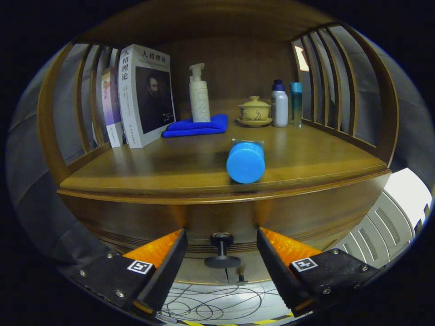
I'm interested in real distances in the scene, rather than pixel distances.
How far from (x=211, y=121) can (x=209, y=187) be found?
0.260 meters

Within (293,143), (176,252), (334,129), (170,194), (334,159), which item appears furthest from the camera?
(334,129)

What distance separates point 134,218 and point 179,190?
0.066 metres

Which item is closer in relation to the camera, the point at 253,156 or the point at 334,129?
the point at 253,156

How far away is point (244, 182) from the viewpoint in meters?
0.116

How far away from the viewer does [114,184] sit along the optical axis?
0.440ft

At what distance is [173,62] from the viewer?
1.139ft

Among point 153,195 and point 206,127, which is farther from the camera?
point 206,127

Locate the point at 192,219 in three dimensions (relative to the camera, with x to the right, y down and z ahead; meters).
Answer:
(-0.023, 0.058, 0.123)

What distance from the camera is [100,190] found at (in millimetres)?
129

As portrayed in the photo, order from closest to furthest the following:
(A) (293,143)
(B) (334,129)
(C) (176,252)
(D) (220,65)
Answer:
(C) (176,252), (A) (293,143), (B) (334,129), (D) (220,65)

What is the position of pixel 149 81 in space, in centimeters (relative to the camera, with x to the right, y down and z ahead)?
(-14.5, -20.3, 24.9)

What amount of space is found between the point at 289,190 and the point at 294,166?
1.45 inches

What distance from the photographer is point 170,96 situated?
347 millimetres

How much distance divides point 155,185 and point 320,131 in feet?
1.173

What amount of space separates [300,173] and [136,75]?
0.323m

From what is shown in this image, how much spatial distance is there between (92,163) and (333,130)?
503 millimetres

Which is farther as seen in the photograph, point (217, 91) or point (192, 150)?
point (217, 91)

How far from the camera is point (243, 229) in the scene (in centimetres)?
12.7

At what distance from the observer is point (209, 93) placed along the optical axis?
402mm

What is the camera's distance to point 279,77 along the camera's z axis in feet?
1.196

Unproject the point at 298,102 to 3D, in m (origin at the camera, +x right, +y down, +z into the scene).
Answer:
(0.209, -0.183, 0.316)

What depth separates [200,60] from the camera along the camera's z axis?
1.146 feet
